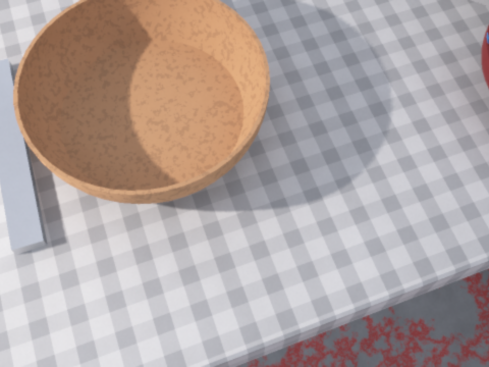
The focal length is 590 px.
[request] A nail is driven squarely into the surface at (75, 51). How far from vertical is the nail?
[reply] 61°
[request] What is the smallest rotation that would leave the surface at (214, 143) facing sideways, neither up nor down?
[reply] 90°
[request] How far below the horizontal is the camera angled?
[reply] 64°
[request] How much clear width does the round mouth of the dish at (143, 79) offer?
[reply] 5.4 inches
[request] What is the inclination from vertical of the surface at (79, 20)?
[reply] 11°
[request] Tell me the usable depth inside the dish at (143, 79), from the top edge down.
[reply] 1.4 inches
